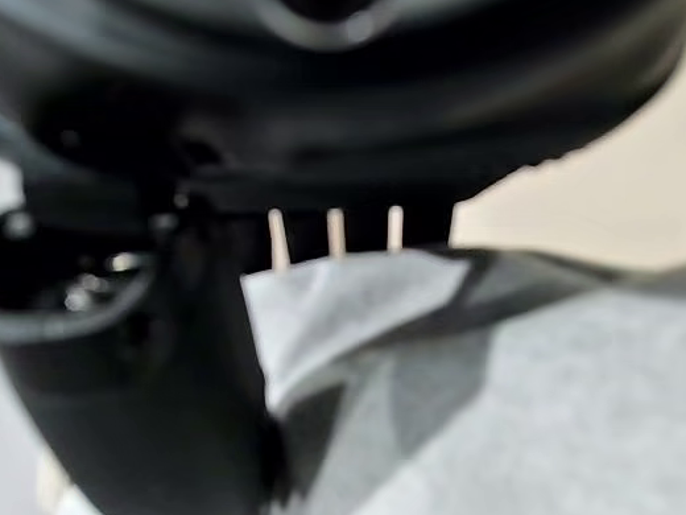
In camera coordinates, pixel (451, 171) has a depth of 7.2 centimetres.
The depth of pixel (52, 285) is 7.0 centimetres.
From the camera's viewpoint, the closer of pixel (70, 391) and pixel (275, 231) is pixel (70, 391).
